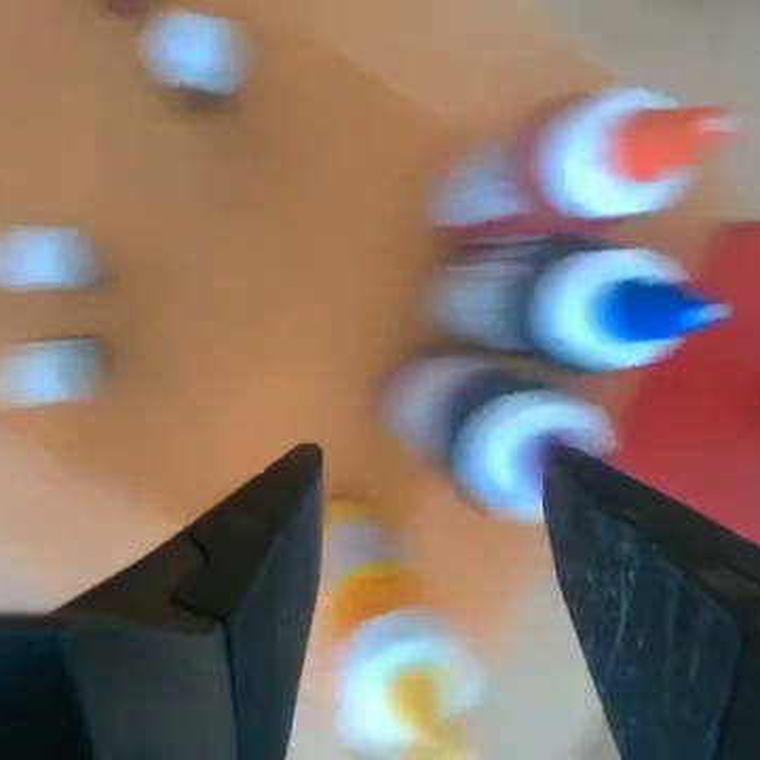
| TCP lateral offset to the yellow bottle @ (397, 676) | 3 mm to the left |
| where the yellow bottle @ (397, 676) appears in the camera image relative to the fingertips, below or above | below |
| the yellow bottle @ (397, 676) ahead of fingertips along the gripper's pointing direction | 23 mm |
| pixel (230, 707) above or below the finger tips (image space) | below |
